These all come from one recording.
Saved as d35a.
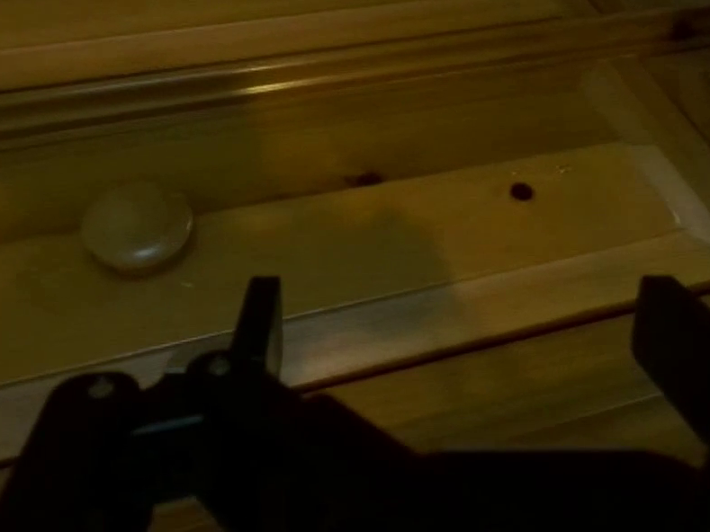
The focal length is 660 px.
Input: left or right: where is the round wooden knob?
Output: Left.
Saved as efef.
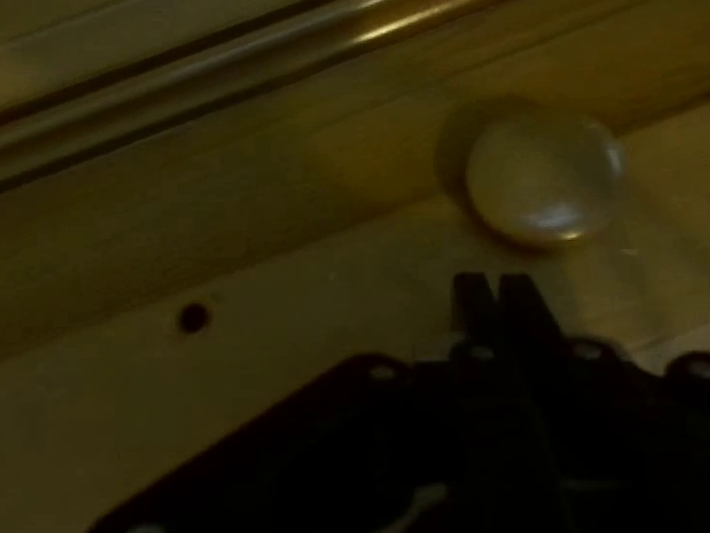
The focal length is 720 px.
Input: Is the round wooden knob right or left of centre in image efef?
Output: Right.
